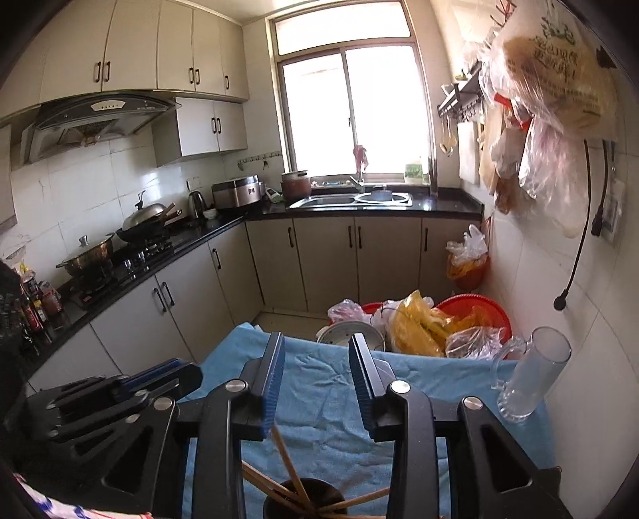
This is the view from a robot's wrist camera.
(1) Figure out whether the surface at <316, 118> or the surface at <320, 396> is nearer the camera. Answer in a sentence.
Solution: Of the surface at <316, 118> and the surface at <320, 396>, the one nearer the lens is the surface at <320, 396>.
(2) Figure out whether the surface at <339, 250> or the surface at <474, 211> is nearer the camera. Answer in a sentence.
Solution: Of the surface at <339, 250> and the surface at <474, 211>, the one nearer the lens is the surface at <474, 211>.
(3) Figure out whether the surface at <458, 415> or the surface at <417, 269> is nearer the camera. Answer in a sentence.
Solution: Of the surface at <458, 415> and the surface at <417, 269>, the one nearer the lens is the surface at <458, 415>.
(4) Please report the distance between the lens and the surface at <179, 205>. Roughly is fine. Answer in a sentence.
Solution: The surface at <179, 205> lies at roughly 1.6 metres from the camera.
